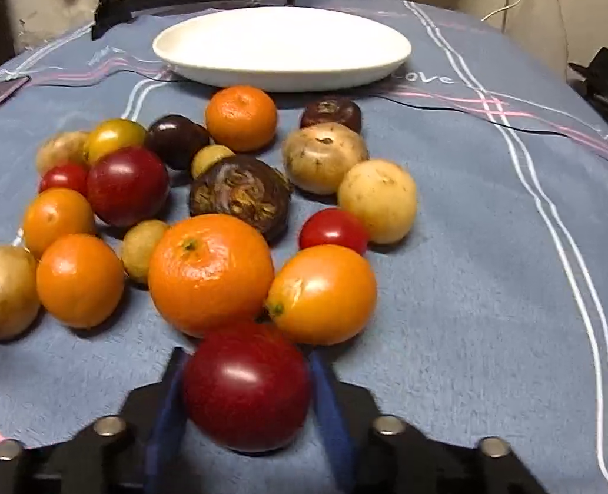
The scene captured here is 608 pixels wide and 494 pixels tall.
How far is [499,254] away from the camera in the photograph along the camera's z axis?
0.167m

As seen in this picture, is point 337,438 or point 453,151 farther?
point 453,151

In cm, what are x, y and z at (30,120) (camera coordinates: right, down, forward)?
(-25.7, -12.8, 26.0)

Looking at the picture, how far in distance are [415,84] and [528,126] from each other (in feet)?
0.364

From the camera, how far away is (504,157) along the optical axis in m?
0.229

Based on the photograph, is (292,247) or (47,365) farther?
(292,247)

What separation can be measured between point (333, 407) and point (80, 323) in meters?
0.097

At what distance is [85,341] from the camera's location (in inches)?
4.80

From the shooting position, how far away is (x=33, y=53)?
1.364 feet

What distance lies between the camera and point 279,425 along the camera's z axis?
0.089 meters

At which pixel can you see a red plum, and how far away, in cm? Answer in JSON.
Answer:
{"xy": [247, 387], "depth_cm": 8.8}

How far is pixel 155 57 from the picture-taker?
35.8 cm

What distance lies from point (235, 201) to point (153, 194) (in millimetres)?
38

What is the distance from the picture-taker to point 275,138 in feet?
0.752

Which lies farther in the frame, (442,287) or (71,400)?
(442,287)

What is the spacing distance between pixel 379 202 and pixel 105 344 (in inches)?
4.97

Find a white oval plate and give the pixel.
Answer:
(197, 57)

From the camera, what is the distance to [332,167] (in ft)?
0.569

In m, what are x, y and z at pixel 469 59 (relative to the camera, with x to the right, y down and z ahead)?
(0.210, -0.227, 0.368)
